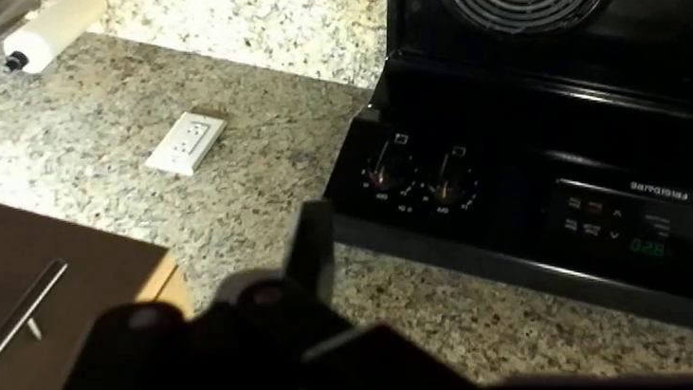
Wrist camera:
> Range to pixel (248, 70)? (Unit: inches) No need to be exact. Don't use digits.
Forty-three inches.
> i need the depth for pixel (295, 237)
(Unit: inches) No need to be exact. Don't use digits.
Five inches.
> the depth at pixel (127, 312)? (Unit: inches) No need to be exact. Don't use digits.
Four inches.
